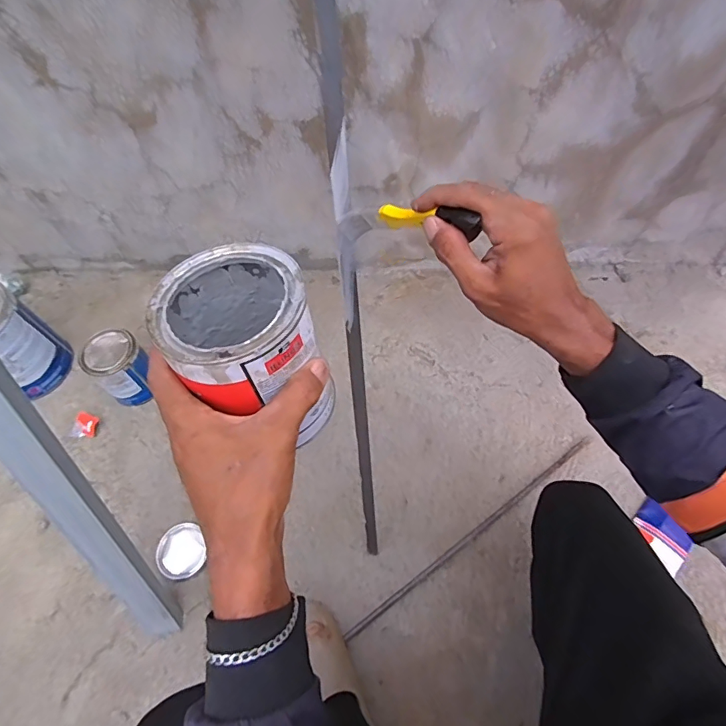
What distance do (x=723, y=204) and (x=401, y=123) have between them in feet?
2.173

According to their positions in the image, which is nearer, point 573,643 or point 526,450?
point 573,643

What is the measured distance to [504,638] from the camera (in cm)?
74.2

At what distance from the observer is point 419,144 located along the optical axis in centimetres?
82.5

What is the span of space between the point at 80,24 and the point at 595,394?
828mm

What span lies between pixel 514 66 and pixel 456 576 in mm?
812

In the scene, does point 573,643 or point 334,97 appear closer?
point 334,97

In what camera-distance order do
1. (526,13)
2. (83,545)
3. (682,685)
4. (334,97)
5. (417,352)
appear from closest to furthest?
1. (334,97)
2. (682,685)
3. (83,545)
4. (526,13)
5. (417,352)

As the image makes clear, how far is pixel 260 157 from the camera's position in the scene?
86.0 cm

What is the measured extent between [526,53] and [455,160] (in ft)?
0.641

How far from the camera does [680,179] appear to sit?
863mm

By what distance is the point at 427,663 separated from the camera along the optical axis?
730mm

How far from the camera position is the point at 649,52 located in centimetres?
69.1

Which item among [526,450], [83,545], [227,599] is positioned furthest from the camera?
[526,450]

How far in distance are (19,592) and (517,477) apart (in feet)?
2.895

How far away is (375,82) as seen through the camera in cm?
73.2

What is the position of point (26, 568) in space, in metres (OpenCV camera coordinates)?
(-0.580, 0.355, 0.809)

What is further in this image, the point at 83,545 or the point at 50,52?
the point at 50,52

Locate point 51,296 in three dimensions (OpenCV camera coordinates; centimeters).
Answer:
(-73.0, -15.5, 110.0)

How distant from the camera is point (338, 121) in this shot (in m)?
0.419

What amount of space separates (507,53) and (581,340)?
0.569m

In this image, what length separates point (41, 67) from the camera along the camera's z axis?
28.30 inches

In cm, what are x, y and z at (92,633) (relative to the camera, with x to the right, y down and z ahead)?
(-44.1, 44.1, 76.6)
